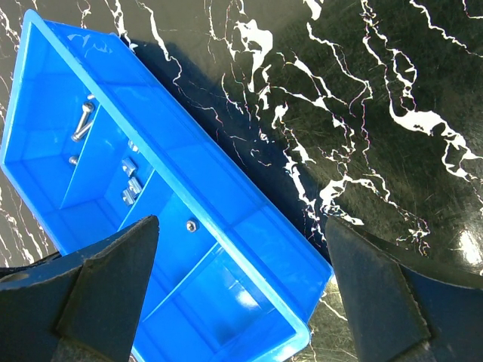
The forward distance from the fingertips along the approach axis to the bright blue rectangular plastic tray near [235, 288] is 36 millimetres.
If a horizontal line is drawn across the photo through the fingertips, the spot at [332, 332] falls below it.
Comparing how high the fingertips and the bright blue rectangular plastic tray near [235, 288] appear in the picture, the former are higher.
